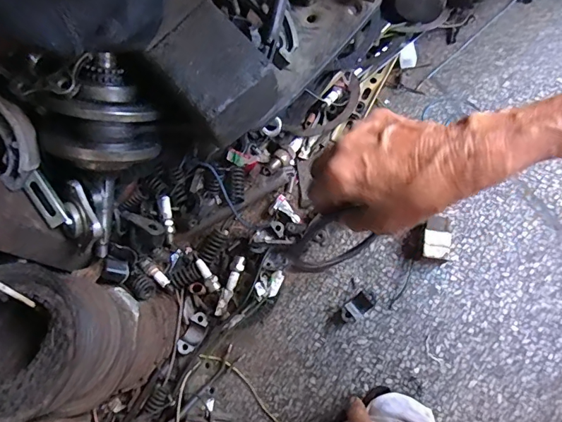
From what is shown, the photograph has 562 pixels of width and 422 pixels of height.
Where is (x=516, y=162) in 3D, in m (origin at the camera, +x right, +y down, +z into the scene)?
(0.137, -0.028, 0.252)

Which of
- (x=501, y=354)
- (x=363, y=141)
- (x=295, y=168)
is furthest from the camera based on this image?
(x=295, y=168)

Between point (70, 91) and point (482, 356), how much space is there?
0.457 meters

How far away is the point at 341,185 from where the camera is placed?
0.946 ft

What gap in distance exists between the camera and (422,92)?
0.524 meters

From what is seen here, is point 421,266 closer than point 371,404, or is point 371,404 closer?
point 371,404

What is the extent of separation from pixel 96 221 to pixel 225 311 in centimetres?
16.3

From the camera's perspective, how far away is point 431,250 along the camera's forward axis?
17.48 inches

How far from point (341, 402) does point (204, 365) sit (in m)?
0.146

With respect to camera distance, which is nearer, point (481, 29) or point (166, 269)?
point (166, 269)

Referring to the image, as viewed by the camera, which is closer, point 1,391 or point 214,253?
point 1,391

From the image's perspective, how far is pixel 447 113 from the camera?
20.28 inches

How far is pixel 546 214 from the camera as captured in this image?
470mm

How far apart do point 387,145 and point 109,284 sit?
12.48 inches

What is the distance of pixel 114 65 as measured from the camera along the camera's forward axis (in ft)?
1.191

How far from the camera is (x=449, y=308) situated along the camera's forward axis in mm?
451

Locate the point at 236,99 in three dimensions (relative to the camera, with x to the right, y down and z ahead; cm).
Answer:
(-3.6, -9.0, 34.9)

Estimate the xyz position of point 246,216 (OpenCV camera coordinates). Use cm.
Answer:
(-4.0, 0.6, 50.0)

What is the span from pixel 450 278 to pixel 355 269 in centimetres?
10.0

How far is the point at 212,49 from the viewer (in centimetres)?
35.3

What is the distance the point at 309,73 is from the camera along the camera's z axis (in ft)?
1.390

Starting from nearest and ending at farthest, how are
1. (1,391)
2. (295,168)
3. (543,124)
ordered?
(543,124) → (1,391) → (295,168)

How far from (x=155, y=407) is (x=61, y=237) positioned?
189 millimetres
